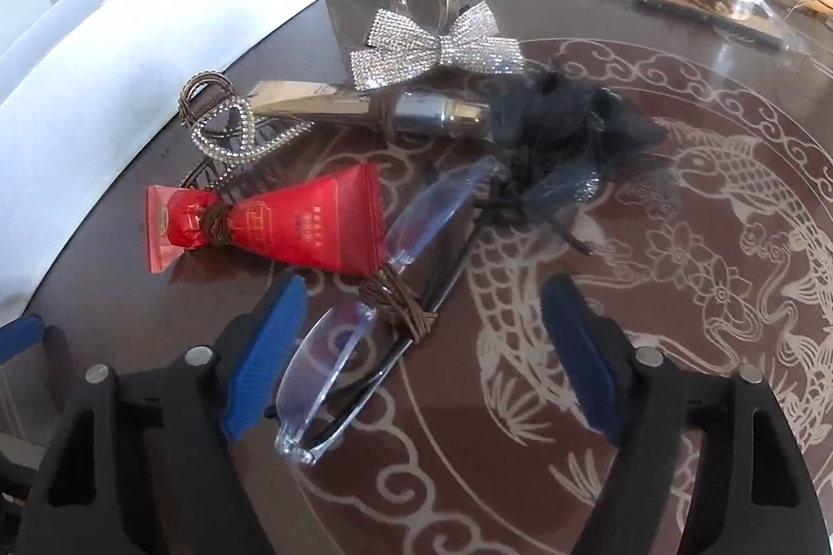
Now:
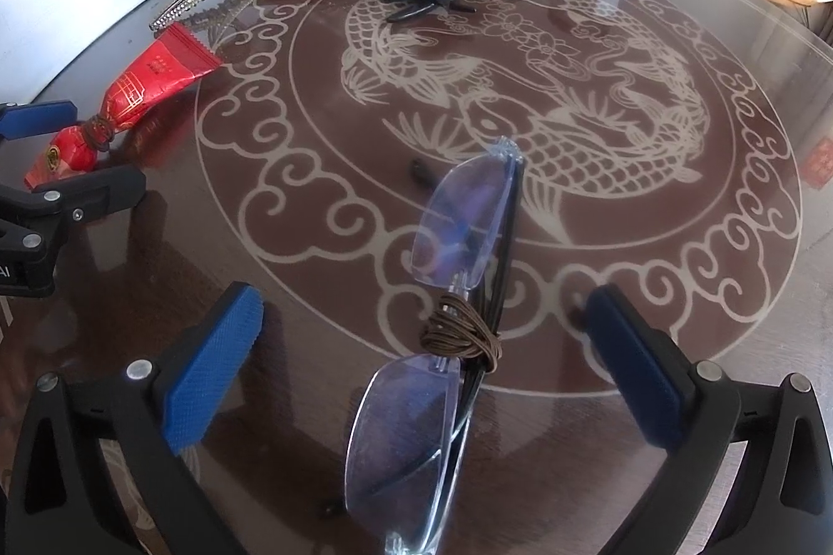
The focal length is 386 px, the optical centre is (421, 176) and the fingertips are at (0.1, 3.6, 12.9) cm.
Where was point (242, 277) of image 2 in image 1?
out of view
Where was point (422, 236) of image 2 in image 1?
out of view
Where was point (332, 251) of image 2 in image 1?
out of view
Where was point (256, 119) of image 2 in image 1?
[376, 463]
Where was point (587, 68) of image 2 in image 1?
[759, 315]
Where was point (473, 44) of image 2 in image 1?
[645, 304]
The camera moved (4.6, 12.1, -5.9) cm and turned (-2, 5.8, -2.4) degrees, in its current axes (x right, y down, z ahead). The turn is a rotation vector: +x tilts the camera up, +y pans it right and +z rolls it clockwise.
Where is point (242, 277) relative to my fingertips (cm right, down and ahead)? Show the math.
In image 1: out of view, so can't triangulate
Estimated depth ≈ 12.1 cm
Right of the camera ≈ -6.2 cm
Down from the camera ≈ 3.5 cm
From the fingertips = (right, down, depth) - fingertips = (-6.2, 3.5, 12.1) - (0.1, 3.6, 12.9) = (-6.3, -0.1, -0.8) cm
Is that point where the fingertips would close? no
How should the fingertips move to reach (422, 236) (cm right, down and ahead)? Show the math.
In image 1: out of view, so can't triangulate
Estimated depth ≈ 12.6 cm
Right of the camera = (x - centre x) * depth / focal length = (422 - 421) * 12.6 / 386 = 0.0 cm
Down from the camera = (y - centre y) * depth / focal length = (236 - 176) * 12.6 / 386 = 2.0 cm
From the fingertips = (right, down, depth) - fingertips = (0.0, 2.0, 12.6) - (0.1, 3.6, 12.9) = (-0.1, -1.6, -0.3) cm
Is that point where the fingertips would close? maybe
